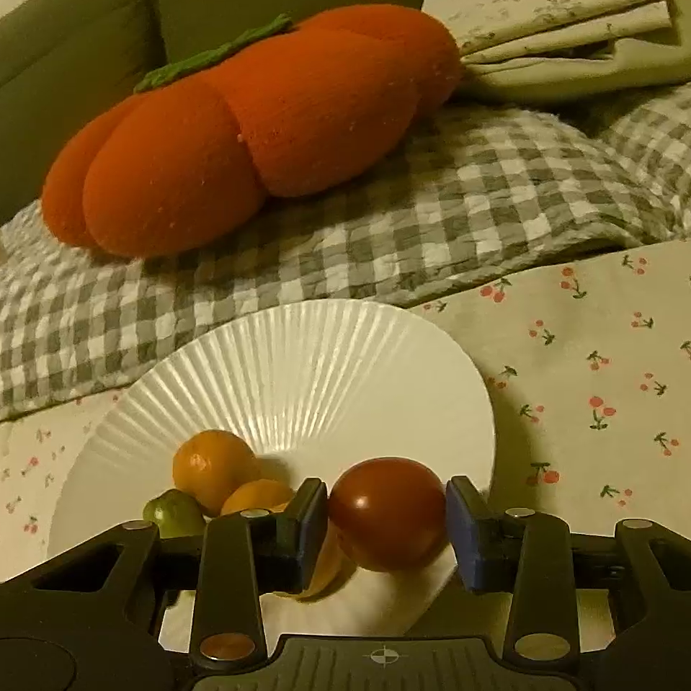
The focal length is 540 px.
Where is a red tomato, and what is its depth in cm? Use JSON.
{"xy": [387, 504], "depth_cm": 13.6}
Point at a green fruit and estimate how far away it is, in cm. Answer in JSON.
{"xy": [175, 511], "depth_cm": 20.9}
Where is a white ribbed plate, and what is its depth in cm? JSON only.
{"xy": [331, 384], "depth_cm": 26.5}
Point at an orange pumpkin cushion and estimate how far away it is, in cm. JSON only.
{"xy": [171, 179], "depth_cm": 29.4}
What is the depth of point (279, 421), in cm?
27.1
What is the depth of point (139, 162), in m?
0.295
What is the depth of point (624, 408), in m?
0.226
